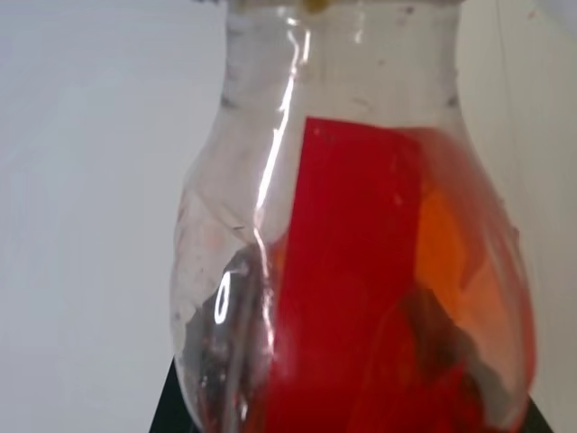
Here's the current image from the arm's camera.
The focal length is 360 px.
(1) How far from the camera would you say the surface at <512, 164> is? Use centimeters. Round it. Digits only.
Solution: 24
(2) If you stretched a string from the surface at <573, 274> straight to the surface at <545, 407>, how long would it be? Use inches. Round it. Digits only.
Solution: 3
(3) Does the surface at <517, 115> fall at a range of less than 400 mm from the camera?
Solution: yes
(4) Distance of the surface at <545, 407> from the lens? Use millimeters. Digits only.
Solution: 206
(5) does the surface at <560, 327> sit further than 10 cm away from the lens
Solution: yes
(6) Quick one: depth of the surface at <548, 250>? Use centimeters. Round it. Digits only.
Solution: 21
